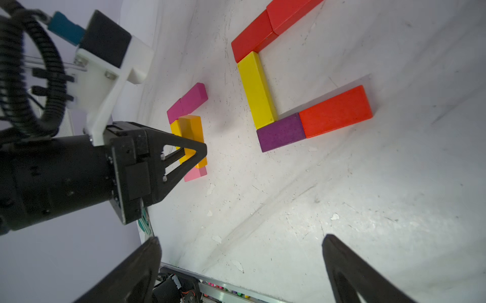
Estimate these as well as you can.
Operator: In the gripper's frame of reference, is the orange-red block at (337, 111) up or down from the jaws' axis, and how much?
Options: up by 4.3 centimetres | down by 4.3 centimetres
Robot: up by 4.3 centimetres
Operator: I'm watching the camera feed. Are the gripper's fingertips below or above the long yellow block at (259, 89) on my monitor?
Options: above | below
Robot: below
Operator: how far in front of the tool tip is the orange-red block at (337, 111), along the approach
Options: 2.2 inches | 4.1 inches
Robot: 4.1 inches
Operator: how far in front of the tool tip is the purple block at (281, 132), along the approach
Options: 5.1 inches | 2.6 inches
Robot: 5.1 inches
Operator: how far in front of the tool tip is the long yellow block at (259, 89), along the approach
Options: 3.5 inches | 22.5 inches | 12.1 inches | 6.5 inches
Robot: 6.5 inches
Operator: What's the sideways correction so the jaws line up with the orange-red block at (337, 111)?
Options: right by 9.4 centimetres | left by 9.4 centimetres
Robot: right by 9.4 centimetres
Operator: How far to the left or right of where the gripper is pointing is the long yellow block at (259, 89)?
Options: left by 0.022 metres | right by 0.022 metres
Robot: right by 0.022 metres
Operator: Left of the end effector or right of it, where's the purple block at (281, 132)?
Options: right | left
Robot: right
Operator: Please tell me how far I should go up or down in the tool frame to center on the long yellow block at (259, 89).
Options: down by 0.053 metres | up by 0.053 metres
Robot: up by 0.053 metres
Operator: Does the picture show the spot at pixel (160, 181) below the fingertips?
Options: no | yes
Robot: no
